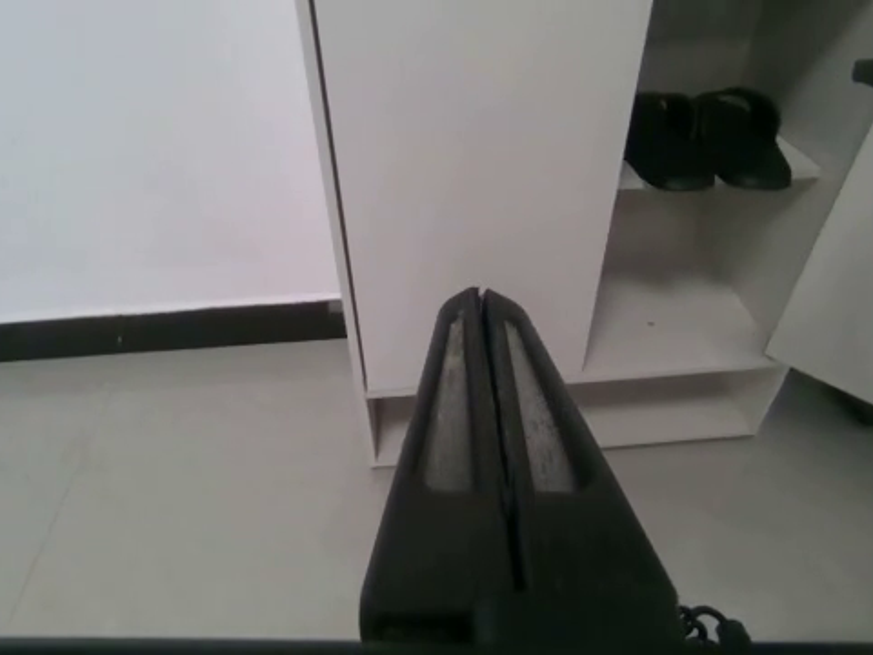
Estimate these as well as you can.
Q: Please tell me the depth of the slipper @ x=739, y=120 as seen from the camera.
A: 0.509 m
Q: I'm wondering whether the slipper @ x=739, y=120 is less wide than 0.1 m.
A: yes
